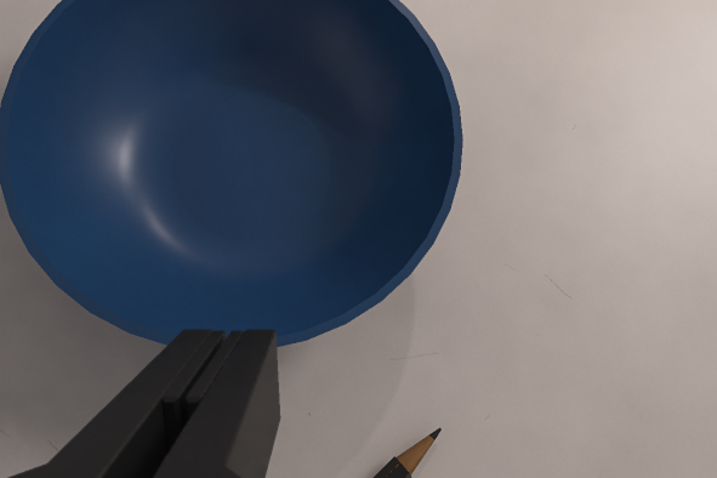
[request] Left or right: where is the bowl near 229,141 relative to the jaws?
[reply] left
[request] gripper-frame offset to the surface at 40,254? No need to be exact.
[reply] Move the gripper 76 mm left, 0 mm up and 71 mm forward.
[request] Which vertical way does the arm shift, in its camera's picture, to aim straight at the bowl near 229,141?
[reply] Up in the wrist-cam view.
